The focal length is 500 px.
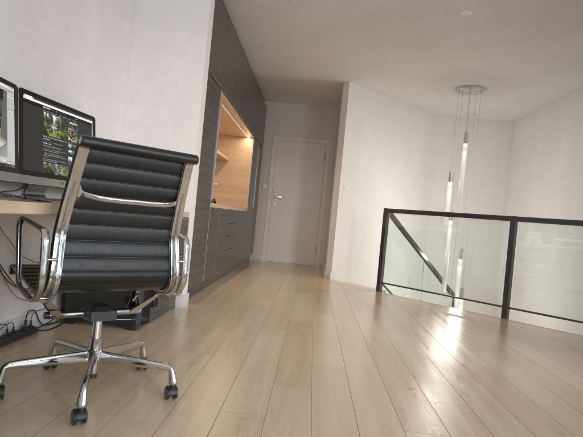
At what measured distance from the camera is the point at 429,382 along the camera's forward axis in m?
2.61

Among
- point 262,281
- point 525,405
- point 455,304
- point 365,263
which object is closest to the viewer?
point 525,405

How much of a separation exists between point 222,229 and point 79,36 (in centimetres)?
268

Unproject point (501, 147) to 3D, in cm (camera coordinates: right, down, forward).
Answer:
(347, -118, 834)

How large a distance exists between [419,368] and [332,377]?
61 cm

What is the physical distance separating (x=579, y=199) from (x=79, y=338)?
18.7 feet

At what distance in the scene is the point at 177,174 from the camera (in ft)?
6.59

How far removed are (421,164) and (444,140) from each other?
66 cm

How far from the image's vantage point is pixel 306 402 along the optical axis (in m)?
2.16

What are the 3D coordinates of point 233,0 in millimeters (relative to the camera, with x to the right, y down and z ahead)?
(-526, -1983, 4598)

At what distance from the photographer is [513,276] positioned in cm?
772

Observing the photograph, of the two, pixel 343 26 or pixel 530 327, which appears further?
pixel 343 26

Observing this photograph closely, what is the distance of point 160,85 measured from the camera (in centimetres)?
395

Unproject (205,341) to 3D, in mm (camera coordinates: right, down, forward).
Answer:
(-514, 731, 3007)

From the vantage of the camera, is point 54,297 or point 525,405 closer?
point 525,405

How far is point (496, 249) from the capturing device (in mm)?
5031

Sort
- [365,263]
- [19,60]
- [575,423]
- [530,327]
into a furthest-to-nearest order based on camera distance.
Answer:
[365,263] → [530,327] → [19,60] → [575,423]

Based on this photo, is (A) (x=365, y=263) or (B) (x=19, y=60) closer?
(B) (x=19, y=60)

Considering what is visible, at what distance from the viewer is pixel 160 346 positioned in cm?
281

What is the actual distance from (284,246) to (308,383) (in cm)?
610

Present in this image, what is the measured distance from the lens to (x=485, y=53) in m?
5.32

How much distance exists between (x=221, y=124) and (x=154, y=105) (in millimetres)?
2462

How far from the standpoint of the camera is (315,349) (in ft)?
10.1
